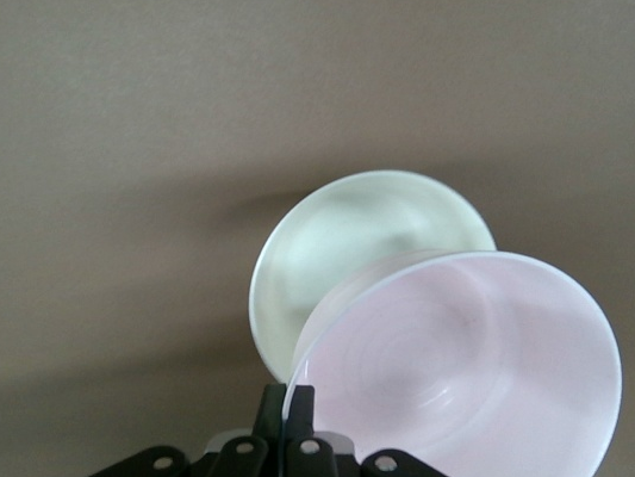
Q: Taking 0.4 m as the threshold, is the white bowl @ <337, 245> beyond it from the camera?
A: No.
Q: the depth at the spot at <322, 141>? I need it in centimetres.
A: 23.8 cm from the camera.
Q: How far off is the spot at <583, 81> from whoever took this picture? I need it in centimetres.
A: Around 25.0 cm.
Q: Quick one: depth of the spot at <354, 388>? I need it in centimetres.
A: That's 20.0 cm.
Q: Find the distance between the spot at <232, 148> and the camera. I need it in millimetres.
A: The spot at <232, 148> sits about 232 mm away.
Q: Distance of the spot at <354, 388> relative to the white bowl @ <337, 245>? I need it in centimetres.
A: My estimate is 7.6 cm.
